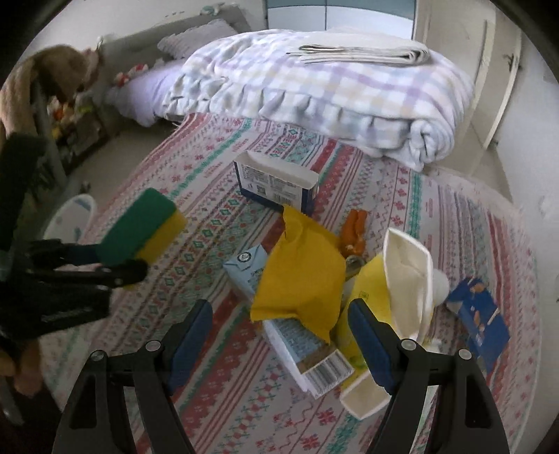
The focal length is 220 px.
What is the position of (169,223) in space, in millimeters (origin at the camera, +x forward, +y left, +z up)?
(156, 89, 18)

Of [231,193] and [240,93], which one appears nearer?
[231,193]

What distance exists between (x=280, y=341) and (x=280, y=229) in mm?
131

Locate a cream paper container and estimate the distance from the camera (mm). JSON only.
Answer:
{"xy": [408, 275], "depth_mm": 114}

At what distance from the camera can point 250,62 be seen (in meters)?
0.308

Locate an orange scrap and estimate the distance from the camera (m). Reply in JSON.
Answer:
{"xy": [355, 230], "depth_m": 0.215}

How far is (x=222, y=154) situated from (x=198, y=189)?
0.080m

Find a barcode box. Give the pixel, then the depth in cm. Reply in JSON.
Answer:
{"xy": [307, 353], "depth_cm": 12.3}

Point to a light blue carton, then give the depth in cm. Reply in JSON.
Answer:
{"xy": [244, 269], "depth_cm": 15.9}

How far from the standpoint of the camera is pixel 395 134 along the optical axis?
8.93 inches

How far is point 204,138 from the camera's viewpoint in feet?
1.124

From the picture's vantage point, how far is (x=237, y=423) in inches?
5.21

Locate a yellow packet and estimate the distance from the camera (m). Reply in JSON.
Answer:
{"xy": [300, 275], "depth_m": 0.140}

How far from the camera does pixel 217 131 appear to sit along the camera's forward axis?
34.8cm

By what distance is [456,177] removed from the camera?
0.277m

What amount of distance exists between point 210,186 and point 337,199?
0.168 meters

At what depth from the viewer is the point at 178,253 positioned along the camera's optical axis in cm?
22.0

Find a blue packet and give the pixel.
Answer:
(481,314)

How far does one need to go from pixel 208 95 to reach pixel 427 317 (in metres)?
0.495

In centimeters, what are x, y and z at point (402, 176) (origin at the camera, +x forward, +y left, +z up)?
(27.8, -18.4, 10.6)

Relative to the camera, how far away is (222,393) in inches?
5.78

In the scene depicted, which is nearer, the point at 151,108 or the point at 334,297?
the point at 334,297

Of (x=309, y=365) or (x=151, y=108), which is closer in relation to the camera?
(x=309, y=365)
